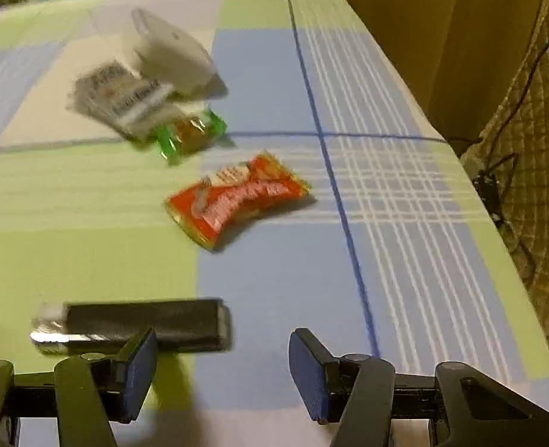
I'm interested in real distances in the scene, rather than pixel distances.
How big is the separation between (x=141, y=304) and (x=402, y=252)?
129 millimetres

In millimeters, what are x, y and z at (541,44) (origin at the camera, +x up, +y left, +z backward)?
(299, -461, -610)

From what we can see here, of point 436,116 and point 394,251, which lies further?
point 436,116

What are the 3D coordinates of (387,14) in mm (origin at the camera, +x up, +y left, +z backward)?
(349, -197, -673)

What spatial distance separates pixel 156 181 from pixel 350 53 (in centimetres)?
22.4

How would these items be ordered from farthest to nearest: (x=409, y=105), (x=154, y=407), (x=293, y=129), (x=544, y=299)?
(x=544, y=299)
(x=409, y=105)
(x=293, y=129)
(x=154, y=407)

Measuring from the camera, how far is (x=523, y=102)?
0.67m

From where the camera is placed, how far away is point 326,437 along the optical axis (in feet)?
0.50

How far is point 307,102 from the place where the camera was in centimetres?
30.8

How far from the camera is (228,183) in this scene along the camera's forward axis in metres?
0.22

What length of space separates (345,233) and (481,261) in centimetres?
7.6

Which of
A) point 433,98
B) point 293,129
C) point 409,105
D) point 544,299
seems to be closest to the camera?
point 293,129

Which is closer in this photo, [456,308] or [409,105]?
[456,308]

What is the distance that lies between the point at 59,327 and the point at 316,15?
39.6cm

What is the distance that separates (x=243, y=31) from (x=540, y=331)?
34.8cm

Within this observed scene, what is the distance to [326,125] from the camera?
29.0 cm

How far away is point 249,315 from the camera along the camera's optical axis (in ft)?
0.62

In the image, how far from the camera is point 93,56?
1.150 feet

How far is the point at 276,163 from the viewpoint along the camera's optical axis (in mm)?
248

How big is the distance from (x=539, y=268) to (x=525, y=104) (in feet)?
0.92

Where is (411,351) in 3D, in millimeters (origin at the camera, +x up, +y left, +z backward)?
(-54, -60, -180)

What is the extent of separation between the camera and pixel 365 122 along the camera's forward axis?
296mm

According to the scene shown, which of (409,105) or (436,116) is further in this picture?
(436,116)
